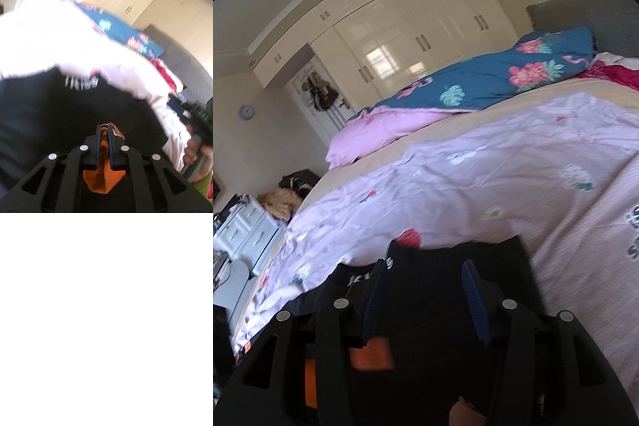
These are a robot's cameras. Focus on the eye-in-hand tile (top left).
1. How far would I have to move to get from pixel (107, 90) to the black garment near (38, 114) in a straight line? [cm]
18.2 centimetres
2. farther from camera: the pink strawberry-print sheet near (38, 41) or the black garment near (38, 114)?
The pink strawberry-print sheet
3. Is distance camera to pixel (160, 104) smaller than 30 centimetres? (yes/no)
No
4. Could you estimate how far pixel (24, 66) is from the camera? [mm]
170 millimetres
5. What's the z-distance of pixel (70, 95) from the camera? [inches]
7.8 inches
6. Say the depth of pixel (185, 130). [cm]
48.0 centimetres
